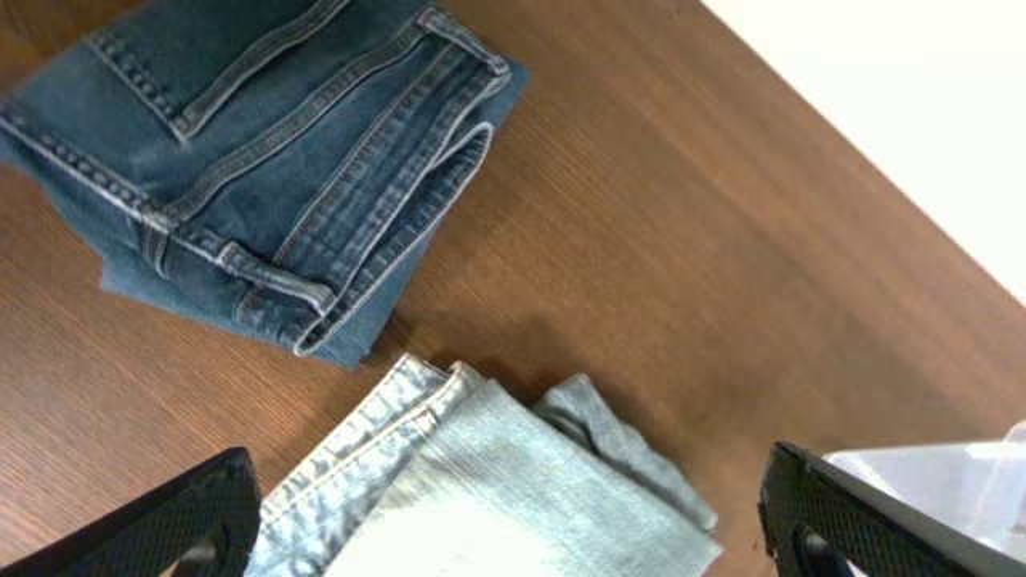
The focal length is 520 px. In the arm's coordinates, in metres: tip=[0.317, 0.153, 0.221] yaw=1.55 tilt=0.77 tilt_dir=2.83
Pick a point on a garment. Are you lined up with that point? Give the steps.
Garment: pixel (250, 137)
Going straight down, the gripper lands at: (411, 449)
Gap right in the image ≈ -0.097 m
Gap up in the image ≈ 0.161 m
Image right, in the arm's axes = (cos(yaw), sin(yaw)) = (cos(1.55), sin(1.55)) = (0.021, 1.000)
Image up, in the arm's axes = (-sin(yaw), cos(yaw)) = (-1.000, 0.021)
Move = gap right × image right + gap up × image up = -0.097 × (0.021, 1.000) + 0.161 × (-1.000, 0.021) = (-0.163, -0.094) m
Goal = tip + move = (0.317, 0.153) + (-0.163, -0.094) = (0.154, 0.059) m
Distance to move = √((-0.163)² + (-0.094)²) = 0.188 m
Lined up (within 0.02 m)? 0.188 ≥ 0.02, so no
